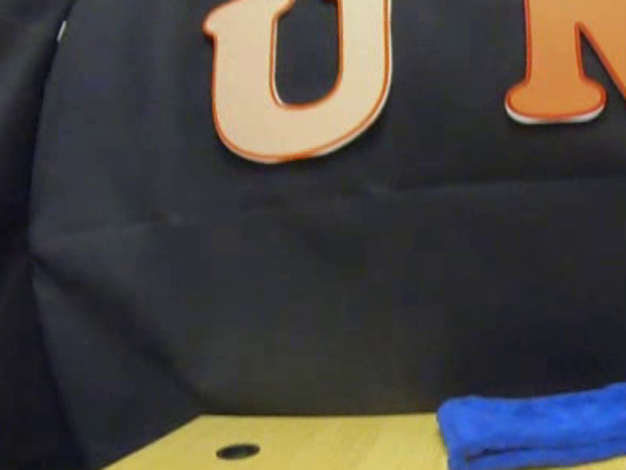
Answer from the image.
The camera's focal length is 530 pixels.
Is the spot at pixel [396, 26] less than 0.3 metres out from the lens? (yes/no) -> No
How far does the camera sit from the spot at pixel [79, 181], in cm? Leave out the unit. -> 76.6
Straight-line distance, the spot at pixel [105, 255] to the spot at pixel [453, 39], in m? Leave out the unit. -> 0.597
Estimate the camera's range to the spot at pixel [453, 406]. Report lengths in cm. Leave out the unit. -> 56.3
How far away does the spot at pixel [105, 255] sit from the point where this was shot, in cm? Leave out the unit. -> 75.6
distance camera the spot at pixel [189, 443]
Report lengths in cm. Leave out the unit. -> 64.4
